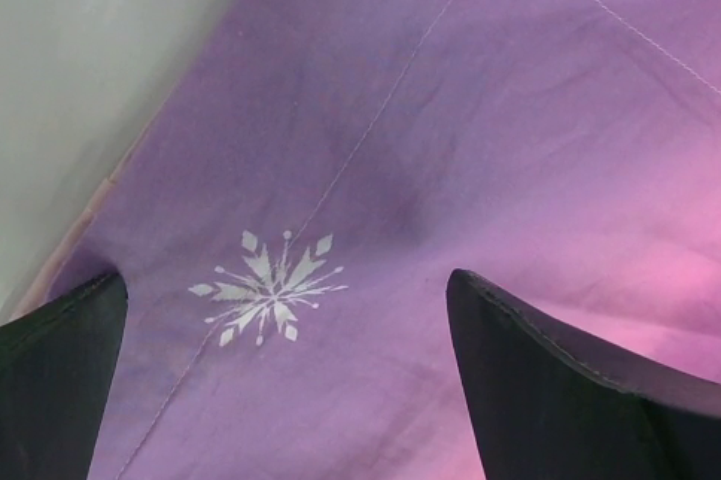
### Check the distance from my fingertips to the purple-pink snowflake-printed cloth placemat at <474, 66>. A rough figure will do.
8 centimeters

